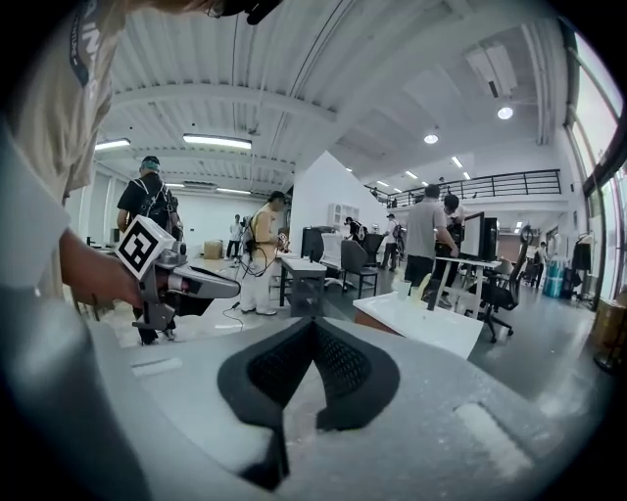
Let me know the depth of pixel [359, 269]. Give it in centimeters. Return JSON.

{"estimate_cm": 173}

Pick the nearer of pixel [220, 321] and pixel [265, 316]. Return JSON.

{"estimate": "pixel [220, 321]"}

How far apart, point to point, are pixel [337, 312] and pixel [182, 268] (centimeters)? Return JSON.

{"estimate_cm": 170}

Does pixel [298, 235] sit beyond the 450 centimetres mark from the camera? Return JSON.

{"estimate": false}

Report the depth difference of pixel [337, 312] with respect to pixel [182, 268]. Give it in centimeters. Return JSON.

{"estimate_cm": 145}

Please tell me the depth of pixel [348, 207] as seen from the camera. Give it in centimeters. Return JSON.

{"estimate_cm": 417}

